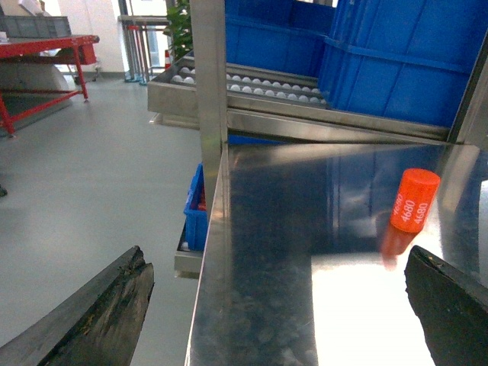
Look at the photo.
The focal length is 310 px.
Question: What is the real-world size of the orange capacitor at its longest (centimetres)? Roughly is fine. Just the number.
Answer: 9

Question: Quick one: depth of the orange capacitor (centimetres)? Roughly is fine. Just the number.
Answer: 41

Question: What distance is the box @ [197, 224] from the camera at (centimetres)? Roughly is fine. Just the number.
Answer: 100

